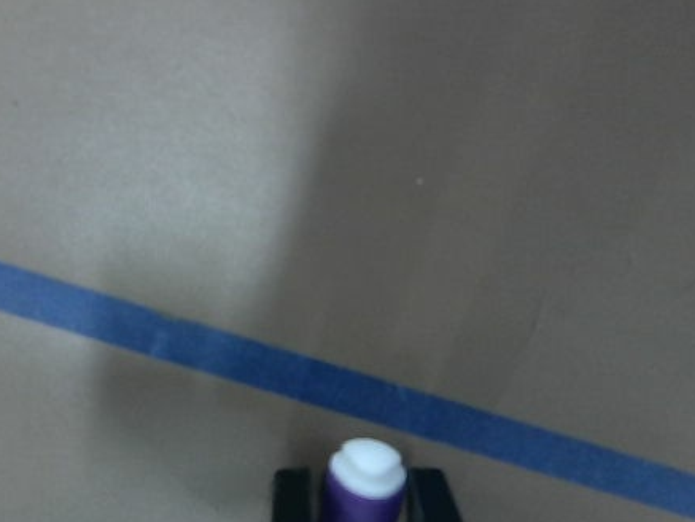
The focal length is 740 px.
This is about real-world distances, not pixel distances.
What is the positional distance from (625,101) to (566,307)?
42 millimetres

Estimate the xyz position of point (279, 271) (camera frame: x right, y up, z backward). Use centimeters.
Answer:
(-1.4, -0.2, -14.6)

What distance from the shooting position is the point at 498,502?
0.536 ft

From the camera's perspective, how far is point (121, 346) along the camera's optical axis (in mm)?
148

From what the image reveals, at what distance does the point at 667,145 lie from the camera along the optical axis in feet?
0.475

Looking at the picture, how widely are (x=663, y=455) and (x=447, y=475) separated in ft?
0.153

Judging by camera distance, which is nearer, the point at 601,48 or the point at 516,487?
the point at 601,48

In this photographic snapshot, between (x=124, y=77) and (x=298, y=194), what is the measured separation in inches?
1.53

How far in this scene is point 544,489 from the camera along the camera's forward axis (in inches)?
6.43

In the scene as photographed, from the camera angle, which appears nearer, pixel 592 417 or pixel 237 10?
pixel 237 10

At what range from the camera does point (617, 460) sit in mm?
163

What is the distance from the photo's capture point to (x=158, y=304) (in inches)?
5.75

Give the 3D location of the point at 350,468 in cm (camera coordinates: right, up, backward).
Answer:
(0.1, -4.0, -14.3)

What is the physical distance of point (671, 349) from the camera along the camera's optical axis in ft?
0.513

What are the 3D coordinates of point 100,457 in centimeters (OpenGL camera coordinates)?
(-5.2, -4.2, -15.4)

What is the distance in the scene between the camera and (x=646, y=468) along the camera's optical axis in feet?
0.536

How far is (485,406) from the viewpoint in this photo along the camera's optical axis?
15.7cm

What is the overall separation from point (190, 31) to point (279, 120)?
0.075 ft

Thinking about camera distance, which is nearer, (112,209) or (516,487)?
(112,209)

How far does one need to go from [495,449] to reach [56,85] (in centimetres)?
11.5

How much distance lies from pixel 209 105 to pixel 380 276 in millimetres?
47
